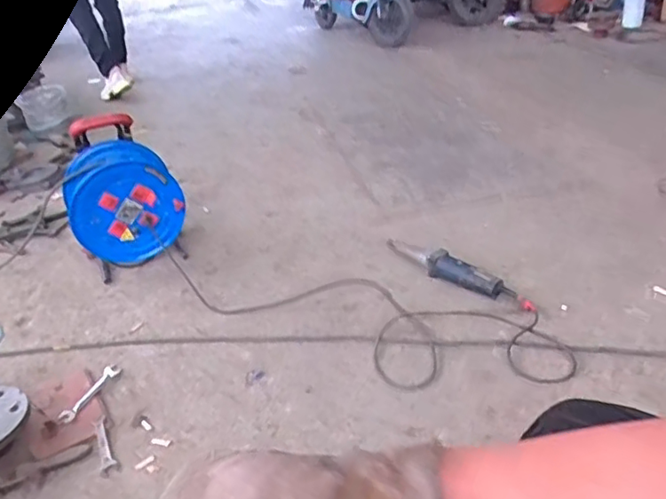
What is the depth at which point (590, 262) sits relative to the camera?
1560 mm

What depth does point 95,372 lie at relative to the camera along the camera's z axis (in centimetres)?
134.6

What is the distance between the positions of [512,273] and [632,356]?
14.67 inches

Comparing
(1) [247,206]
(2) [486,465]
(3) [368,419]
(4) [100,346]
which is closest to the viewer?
(2) [486,465]

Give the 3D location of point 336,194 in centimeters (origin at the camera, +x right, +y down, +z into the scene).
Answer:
(1.0, -18.3, 198.0)

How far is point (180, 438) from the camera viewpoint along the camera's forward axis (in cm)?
114.5

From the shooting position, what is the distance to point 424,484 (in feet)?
1.001

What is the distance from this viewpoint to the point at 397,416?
1088mm

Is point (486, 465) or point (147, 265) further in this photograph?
point (147, 265)

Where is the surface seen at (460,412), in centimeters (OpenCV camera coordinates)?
(23.4, 29.9, 108.1)

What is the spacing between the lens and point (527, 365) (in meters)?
1.219

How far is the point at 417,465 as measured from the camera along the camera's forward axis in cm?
31.4

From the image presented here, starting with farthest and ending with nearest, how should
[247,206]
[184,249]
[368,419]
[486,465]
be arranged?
1. [247,206]
2. [184,249]
3. [368,419]
4. [486,465]

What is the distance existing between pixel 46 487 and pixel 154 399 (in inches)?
9.94

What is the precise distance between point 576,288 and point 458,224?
0.409 metres

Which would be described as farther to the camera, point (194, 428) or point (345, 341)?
point (345, 341)

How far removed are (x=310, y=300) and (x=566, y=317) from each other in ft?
2.017

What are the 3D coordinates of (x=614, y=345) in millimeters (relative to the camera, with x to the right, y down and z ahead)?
(595, 204, 1248)

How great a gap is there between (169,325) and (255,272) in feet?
0.942

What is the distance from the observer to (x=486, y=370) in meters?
1.216

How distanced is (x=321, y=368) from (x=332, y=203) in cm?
76.0

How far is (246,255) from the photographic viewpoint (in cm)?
172.4

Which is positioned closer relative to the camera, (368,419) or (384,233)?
(368,419)
